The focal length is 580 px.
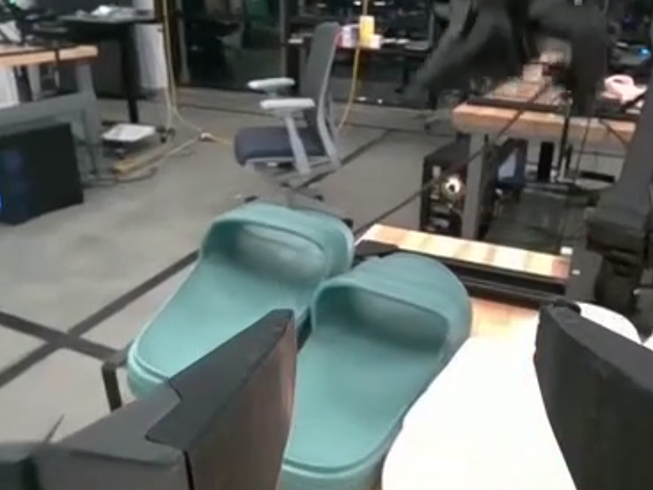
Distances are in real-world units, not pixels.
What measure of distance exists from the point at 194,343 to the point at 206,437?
1.010 ft

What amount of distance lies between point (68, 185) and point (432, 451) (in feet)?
11.745

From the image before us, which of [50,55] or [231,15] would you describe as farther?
[231,15]

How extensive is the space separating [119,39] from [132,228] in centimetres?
199.5

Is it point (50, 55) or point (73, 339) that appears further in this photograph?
point (50, 55)

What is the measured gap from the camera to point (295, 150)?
2.851m

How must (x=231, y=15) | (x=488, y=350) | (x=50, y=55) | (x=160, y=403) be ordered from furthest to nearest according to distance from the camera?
(x=231, y=15)
(x=50, y=55)
(x=488, y=350)
(x=160, y=403)

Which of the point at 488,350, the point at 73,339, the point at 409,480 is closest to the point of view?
the point at 409,480

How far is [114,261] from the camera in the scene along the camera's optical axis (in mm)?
2852

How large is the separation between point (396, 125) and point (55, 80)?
2.773 metres

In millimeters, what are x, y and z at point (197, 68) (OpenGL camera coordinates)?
(-1186, 1640, -5361)

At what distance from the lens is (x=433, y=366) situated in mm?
368

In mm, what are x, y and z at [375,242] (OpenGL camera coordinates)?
(82, 5, -945)

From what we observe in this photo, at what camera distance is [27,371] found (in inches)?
81.33

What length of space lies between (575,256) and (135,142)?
382.5 cm

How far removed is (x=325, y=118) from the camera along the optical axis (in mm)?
2919

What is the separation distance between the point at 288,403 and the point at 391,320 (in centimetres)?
30.4

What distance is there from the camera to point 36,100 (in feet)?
12.350

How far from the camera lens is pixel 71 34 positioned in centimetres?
384.3

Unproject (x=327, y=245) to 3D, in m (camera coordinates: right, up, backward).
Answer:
(0.001, -0.001, -0.437)

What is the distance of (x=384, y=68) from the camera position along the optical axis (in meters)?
4.916

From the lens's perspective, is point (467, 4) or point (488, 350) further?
point (467, 4)

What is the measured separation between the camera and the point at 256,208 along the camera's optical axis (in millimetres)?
474
